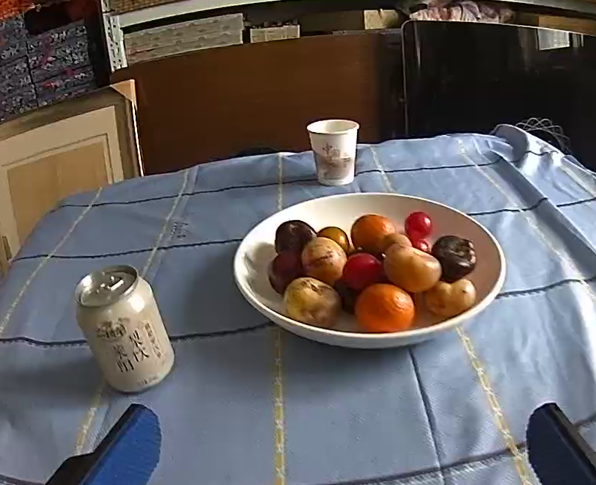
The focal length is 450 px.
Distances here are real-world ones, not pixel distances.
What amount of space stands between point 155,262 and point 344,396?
11.90 inches

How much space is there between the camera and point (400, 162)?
2.336 feet

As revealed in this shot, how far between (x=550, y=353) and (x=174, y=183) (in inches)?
24.05

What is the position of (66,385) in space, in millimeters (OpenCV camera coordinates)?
(-212, 122, 355)

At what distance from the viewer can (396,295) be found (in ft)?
1.115

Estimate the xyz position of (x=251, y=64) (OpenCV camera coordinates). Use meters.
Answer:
(-0.156, -0.571, 1.367)

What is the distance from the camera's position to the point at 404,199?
1.721ft

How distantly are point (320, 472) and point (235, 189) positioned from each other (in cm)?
49.1

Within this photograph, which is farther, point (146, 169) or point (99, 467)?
point (146, 169)

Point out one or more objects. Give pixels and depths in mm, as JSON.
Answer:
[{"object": "tablecloth", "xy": [350, 461], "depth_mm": 272}]

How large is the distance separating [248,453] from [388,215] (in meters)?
0.329

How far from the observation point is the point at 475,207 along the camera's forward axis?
0.564 m

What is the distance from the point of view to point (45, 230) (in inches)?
24.81

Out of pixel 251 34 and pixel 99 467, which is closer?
pixel 99 467

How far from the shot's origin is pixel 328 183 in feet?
2.184

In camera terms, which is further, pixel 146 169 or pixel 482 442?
pixel 146 169

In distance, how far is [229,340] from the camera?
0.391 meters

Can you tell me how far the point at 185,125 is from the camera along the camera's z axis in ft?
4.663
